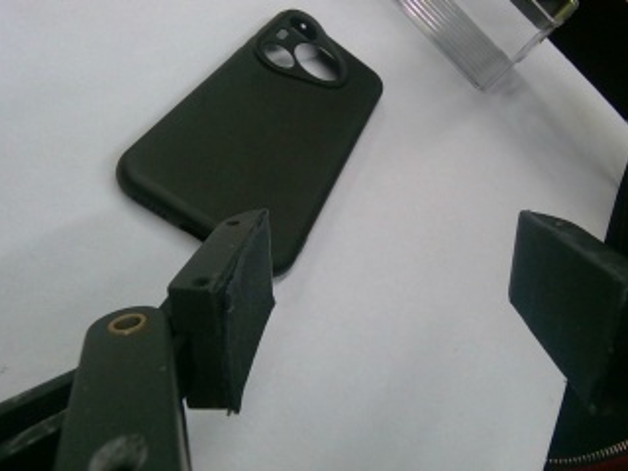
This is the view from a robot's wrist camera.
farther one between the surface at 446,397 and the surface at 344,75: the surface at 344,75
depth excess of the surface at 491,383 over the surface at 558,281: 12.3 cm
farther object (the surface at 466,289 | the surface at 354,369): the surface at 466,289
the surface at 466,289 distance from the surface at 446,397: 6.3 cm
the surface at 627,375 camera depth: 6.8 cm
